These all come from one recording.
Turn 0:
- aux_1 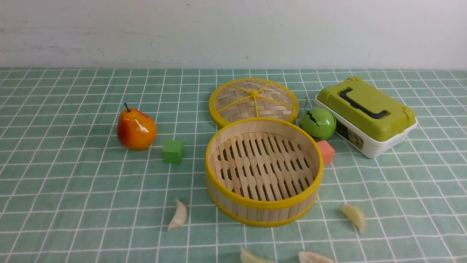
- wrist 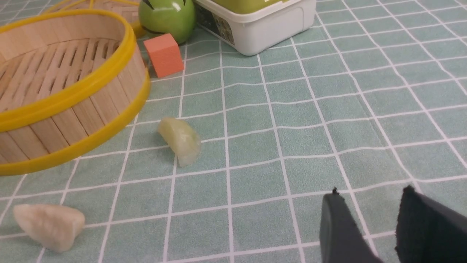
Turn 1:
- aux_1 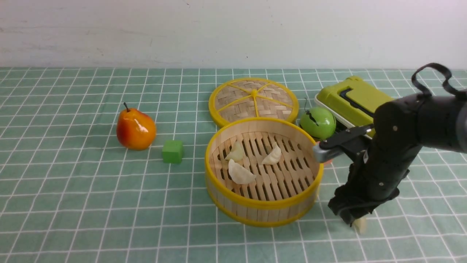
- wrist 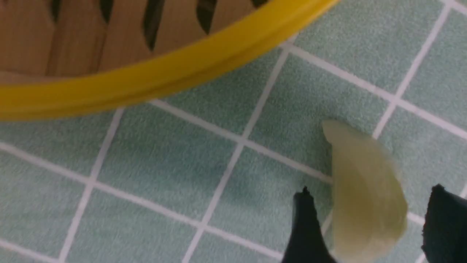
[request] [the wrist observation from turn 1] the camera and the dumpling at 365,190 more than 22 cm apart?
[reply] no
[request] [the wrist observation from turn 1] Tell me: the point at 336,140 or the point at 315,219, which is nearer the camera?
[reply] It's the point at 315,219.
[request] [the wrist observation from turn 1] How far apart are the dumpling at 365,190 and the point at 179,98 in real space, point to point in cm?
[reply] approx 8.1 cm
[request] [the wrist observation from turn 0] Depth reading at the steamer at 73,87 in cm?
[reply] Around 29.7 cm.
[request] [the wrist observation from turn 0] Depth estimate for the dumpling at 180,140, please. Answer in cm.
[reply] I'd estimate 30.2 cm.
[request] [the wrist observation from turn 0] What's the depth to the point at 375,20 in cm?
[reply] It's about 46.1 cm away.
